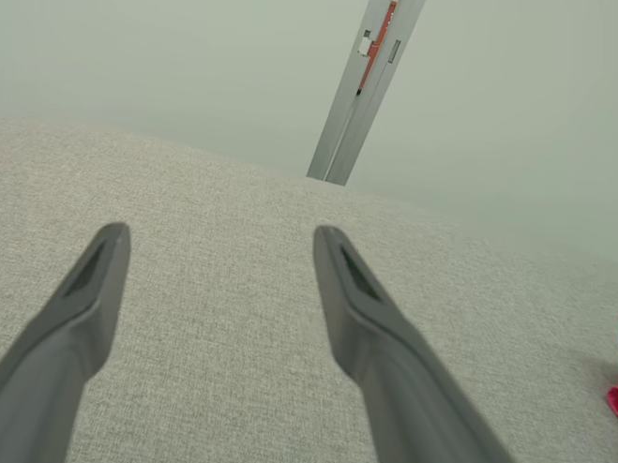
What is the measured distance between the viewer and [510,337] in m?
0.36

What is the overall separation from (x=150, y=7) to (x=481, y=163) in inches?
24.07

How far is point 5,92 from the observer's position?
72.6 cm

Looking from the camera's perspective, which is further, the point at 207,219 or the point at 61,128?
the point at 61,128

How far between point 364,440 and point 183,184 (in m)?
0.26

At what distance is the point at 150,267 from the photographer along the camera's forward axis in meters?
0.29

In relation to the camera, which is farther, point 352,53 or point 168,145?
point 352,53

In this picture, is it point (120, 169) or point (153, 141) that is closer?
point (120, 169)

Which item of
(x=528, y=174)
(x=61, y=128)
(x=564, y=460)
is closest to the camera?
(x=564, y=460)

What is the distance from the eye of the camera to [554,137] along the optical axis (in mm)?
839

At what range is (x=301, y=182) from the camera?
488 millimetres

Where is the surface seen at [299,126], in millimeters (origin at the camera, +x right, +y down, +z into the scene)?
(-17, -182, 800)

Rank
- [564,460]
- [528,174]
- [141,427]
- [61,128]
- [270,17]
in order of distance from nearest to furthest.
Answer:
[141,427] < [564,460] < [61,128] < [270,17] < [528,174]

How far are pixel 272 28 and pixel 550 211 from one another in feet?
1.92

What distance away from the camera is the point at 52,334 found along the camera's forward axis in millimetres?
68

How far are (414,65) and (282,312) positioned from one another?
58.7 centimetres

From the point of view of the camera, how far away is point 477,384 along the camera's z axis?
0.31 meters

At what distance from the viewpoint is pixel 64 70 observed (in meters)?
0.72

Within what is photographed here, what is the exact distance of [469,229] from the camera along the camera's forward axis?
521mm

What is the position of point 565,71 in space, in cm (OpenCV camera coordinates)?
(38.9, -24.8, 78.3)

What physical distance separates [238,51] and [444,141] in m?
0.38

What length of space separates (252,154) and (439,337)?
1.837 feet

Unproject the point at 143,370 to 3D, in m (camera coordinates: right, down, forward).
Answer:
(-0.084, 0.072, 0.227)
